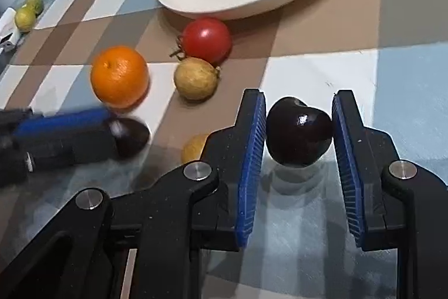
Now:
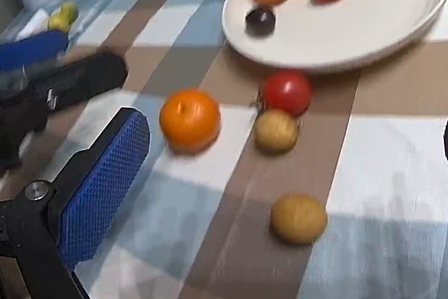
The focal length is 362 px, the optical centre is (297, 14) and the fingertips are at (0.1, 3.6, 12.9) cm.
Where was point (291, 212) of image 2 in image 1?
[194, 154]
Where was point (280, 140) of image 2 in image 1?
[194, 84]
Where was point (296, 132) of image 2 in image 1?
[215, 77]
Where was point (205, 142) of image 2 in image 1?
[135, 97]
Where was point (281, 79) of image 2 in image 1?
[198, 26]
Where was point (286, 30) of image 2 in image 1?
out of view
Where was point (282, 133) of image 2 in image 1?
[196, 77]
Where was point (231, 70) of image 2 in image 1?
[163, 29]
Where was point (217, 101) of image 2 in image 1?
[145, 57]
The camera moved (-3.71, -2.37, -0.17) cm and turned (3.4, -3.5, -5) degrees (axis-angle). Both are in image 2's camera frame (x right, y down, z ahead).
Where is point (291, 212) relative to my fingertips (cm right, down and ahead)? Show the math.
Match in image 1: (194, 154)
Lens distortion: too large to triangulate
Estimated depth ≈ 14.4 cm
Right of the camera ≈ -0.2 cm
Down from the camera ≈ 8.9 cm
From the fingertips = (right, down, depth) - fingertips = (-0.2, 8.9, 14.4) - (0.1, 3.6, 12.9) = (-0.3, 5.3, 1.5) cm
Between the fingers? no
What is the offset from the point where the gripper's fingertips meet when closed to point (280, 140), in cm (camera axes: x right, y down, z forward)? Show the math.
Match in image 1: (194, 84)
Lens distortion: small
Corrected for the turn = (194, 84) rotated by (-3.4, 3.5, 5) degrees = (210, 97)
Disparity in x = 210 - 280 = -70 px
Pixels from centre = 210 - 297 = -87 px
Depth = (focal length * move right - pixels from centre * move ahead) / disparity = (362 * (-3.71) - (-87) * (-0.17)) / (-70) = (-1343.02 - 14.79) / (-70) = -1357.81 / (-70) = 19.4 cm
Right of the camera ≈ -0.9 cm
Down from the camera ≈ 7.0 cm
From the fingertips = (right, down, depth) - fingertips = (-0.9, 7.0, 19.4) - (0.1, 3.6, 12.9) = (-1.0, 3.4, 6.5) cm
Between the fingers? no
